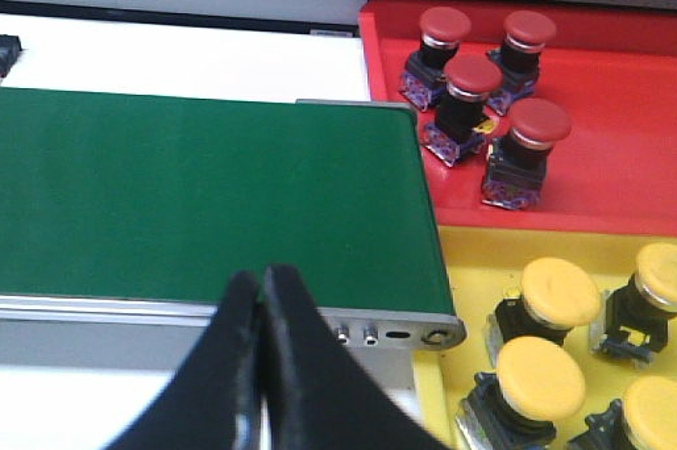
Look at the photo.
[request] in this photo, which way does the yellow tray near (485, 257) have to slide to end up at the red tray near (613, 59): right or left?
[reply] right
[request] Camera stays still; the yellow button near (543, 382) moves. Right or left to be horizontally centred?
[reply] left
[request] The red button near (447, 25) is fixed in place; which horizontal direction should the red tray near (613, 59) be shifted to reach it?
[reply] left
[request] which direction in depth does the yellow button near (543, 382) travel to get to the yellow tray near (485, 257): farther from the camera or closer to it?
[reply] farther
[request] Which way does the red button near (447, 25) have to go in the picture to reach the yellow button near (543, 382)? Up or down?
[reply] down
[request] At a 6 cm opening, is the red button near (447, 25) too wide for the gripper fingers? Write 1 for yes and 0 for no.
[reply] 0
